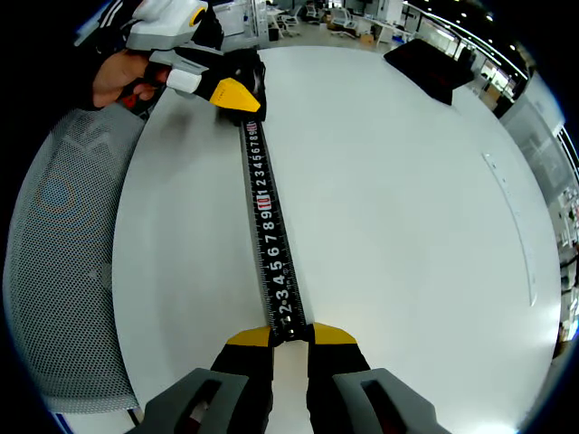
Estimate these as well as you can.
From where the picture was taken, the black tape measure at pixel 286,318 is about 0.107 meters away.
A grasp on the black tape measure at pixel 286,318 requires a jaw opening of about 0.022 meters.
